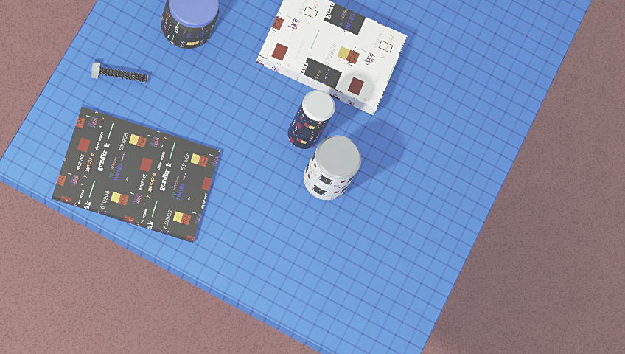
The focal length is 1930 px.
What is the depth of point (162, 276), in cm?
376.1
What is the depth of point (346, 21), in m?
3.241
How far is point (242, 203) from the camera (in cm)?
312.5
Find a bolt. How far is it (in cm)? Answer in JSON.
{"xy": [116, 73], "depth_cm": 314.0}
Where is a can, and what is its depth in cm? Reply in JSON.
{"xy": [332, 167], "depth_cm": 305.8}
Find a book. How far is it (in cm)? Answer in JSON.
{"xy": [332, 51], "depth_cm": 321.8}
